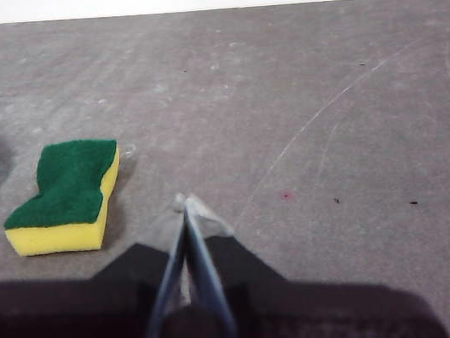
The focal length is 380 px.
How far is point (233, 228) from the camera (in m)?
0.283
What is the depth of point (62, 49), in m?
0.669
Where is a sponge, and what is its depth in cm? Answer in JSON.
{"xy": [63, 218], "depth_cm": 27.0}
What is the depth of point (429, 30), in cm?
54.2
